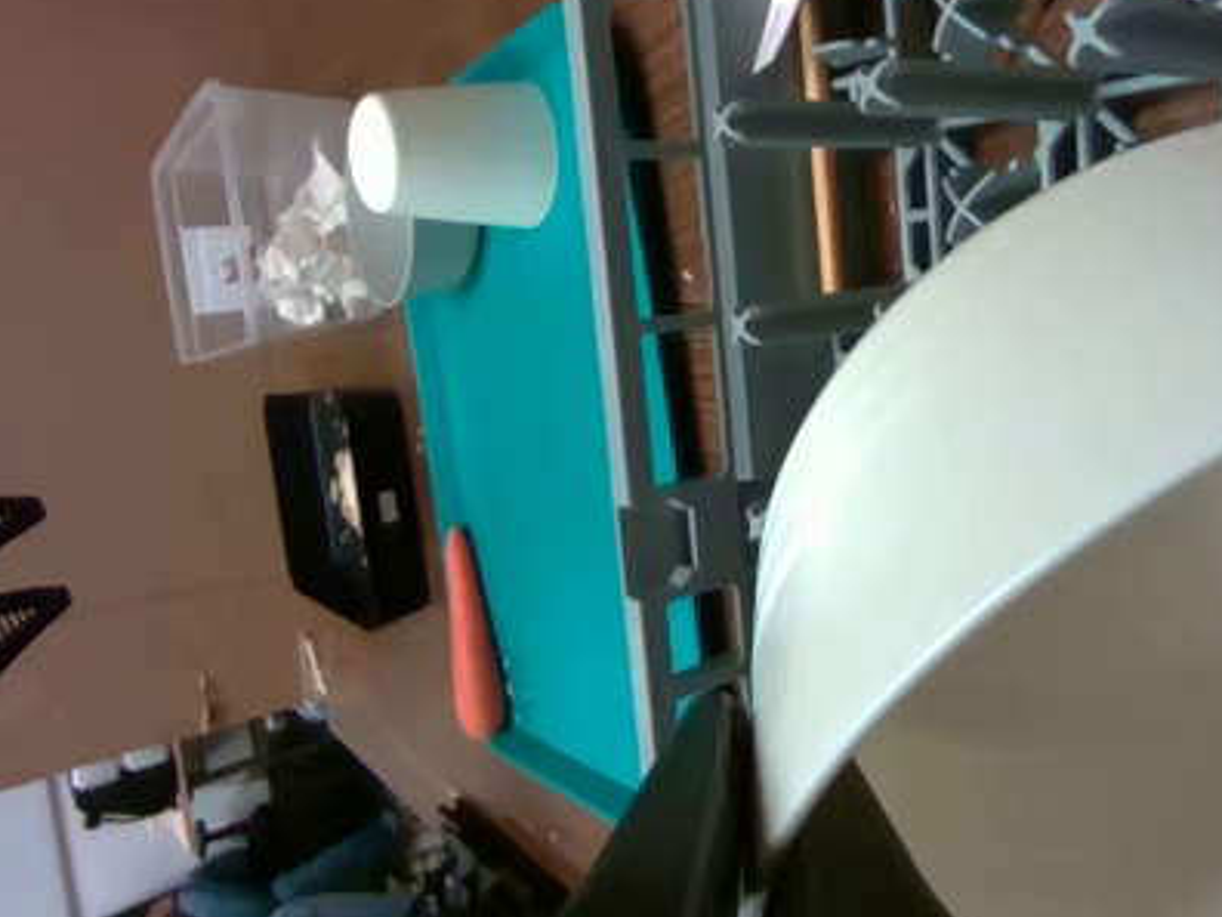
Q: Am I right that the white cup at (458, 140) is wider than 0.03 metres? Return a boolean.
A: true
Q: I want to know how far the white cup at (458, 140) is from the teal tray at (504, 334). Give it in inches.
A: around 5.7 inches
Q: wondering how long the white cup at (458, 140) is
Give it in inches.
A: around 4.0 inches
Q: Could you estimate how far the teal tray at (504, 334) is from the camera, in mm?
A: around 590 millimetres
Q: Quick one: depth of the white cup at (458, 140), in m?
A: around 0.472 metres
